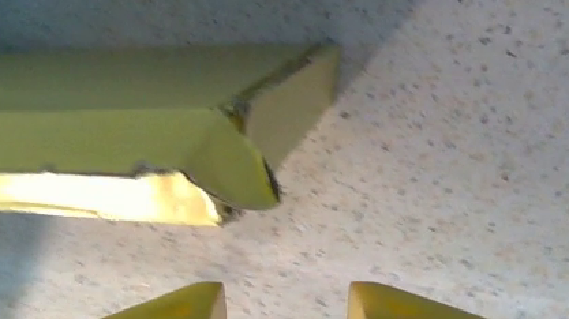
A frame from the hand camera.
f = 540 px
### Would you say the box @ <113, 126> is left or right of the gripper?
Left.

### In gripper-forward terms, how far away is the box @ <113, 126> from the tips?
5.1 cm.

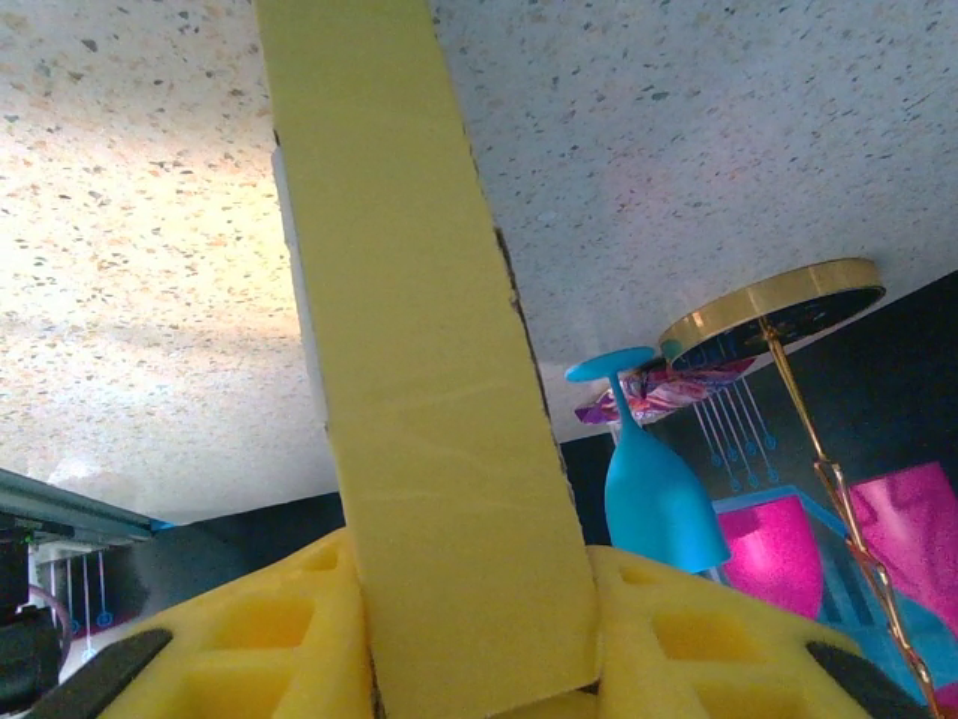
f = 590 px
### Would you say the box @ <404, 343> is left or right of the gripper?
Left.

